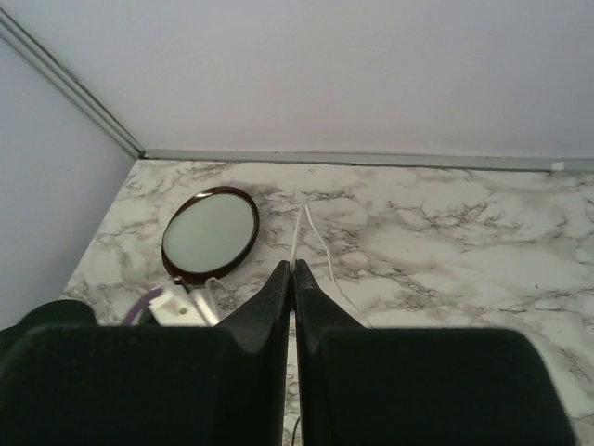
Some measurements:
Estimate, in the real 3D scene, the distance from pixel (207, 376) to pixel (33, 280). 91.4 cm
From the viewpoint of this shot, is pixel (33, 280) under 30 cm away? no
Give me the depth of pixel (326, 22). 48.7 cm
